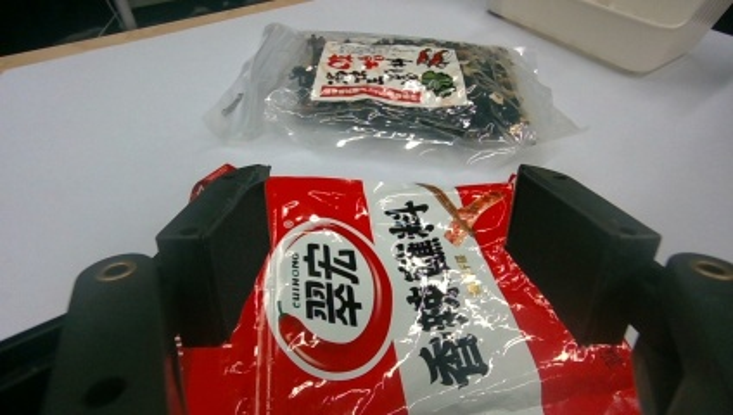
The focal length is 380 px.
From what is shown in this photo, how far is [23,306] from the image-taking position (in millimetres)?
181

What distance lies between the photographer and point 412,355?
6.64 inches

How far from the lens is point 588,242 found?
78 millimetres

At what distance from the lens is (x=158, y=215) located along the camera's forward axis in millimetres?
225

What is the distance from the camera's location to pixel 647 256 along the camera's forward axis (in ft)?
0.235

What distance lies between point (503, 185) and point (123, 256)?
0.702 feet

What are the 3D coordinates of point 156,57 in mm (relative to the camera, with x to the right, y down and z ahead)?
(-199, -142, 355)

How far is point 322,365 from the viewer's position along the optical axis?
0.162 metres

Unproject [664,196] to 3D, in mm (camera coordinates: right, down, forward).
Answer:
(213, -7, 264)

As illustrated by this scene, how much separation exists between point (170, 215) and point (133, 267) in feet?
0.555

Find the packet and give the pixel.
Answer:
(407, 303)

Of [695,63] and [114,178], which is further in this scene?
[695,63]

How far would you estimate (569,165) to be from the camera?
0.922 ft

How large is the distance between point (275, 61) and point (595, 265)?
31.9 centimetres

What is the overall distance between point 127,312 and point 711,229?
0.325 metres

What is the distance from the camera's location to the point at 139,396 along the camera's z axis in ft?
0.155

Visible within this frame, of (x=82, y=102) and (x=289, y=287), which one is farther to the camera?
(x=82, y=102)

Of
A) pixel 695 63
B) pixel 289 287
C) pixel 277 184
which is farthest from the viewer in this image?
pixel 695 63
